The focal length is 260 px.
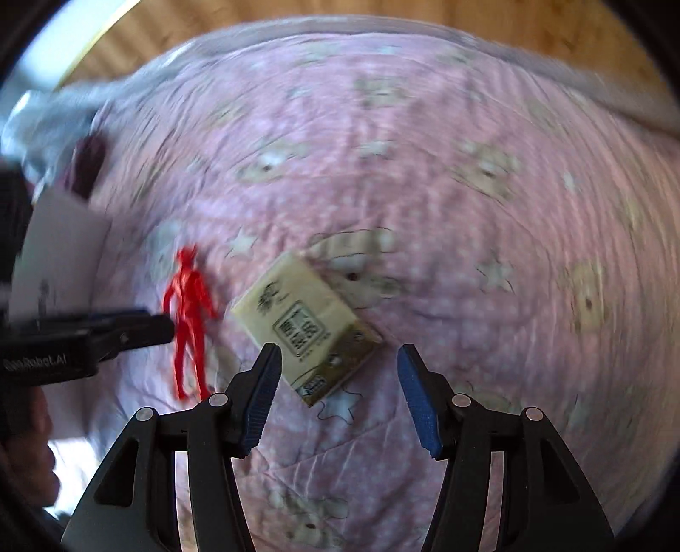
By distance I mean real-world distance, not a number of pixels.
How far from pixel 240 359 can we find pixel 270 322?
0.152 feet

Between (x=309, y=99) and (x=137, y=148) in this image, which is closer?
(x=309, y=99)

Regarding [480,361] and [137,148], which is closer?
[480,361]

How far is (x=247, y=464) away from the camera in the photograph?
144 millimetres

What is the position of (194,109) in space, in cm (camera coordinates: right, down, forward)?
(-19.6, -23.5, 26.2)

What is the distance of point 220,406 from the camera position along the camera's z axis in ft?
0.23

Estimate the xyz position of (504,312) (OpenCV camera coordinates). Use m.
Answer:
(0.105, 0.020, 0.140)

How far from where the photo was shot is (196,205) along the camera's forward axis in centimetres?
20.7

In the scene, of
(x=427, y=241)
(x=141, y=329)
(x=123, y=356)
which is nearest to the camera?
(x=141, y=329)

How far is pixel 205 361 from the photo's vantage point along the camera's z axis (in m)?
0.17

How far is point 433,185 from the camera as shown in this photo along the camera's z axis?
6.68 inches

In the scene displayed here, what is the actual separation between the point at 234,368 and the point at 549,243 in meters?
0.24

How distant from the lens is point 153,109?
305 mm

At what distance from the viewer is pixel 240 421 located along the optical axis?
0.07m

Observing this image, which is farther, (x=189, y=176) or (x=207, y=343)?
(x=189, y=176)

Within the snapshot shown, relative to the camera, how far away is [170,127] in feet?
0.87

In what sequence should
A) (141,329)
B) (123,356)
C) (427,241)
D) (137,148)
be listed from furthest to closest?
(137,148), (123,356), (427,241), (141,329)

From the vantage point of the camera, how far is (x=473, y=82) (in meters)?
0.19

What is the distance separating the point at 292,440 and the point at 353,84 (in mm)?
315

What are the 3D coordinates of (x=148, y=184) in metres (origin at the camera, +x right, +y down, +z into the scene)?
(-0.223, -0.116, 0.237)

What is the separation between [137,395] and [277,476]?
0.15 m

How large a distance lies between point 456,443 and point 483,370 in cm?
9.3

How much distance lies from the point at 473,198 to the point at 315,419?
0.18 m
